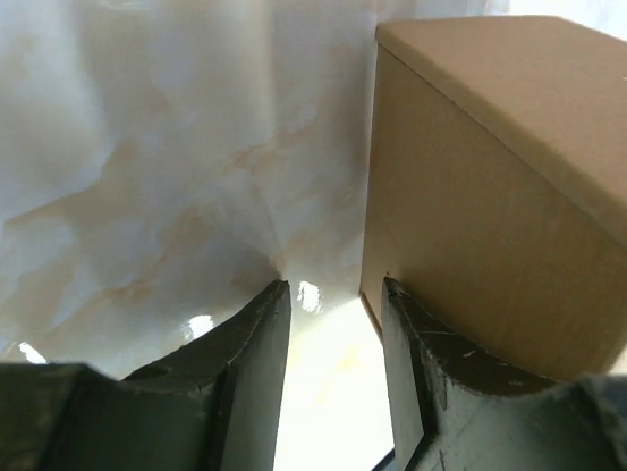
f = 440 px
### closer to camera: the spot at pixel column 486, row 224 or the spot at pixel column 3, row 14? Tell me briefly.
The spot at pixel column 3, row 14.

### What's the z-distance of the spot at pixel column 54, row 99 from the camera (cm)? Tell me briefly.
8.0 centimetres from the camera.

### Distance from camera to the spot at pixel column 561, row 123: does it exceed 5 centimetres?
Yes.

